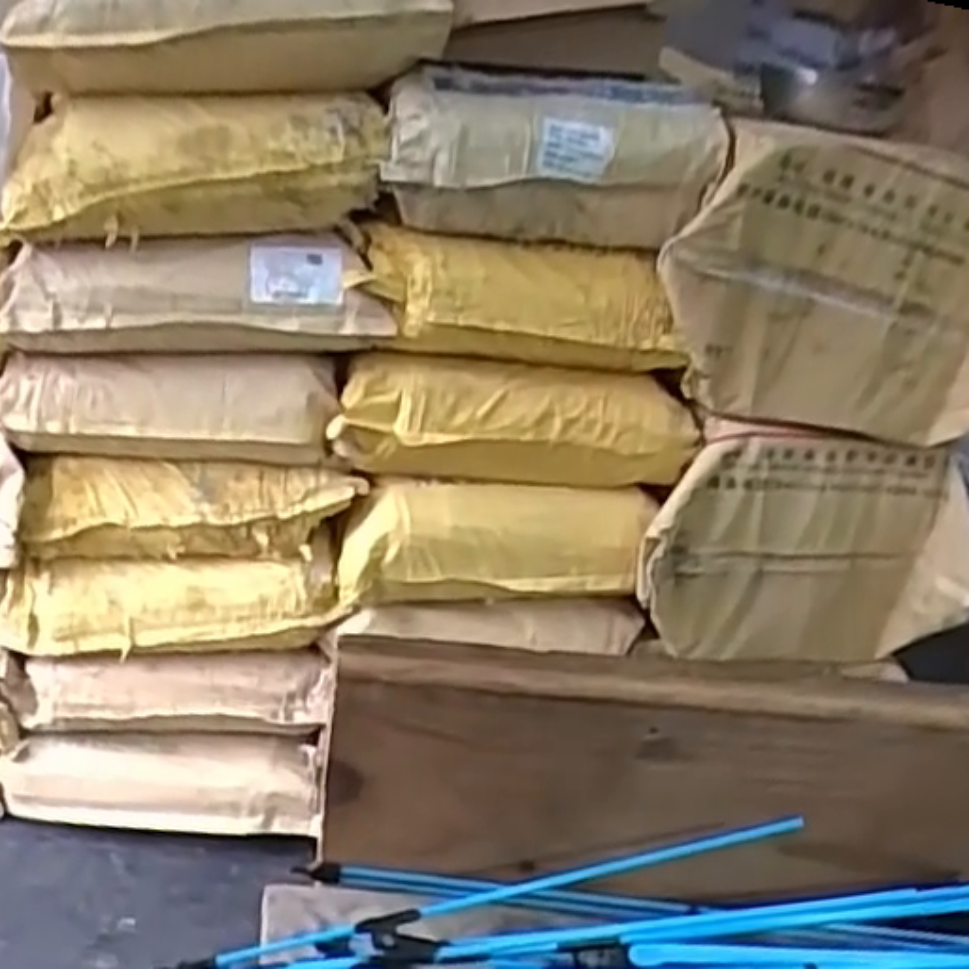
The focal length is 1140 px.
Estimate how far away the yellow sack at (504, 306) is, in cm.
132.1
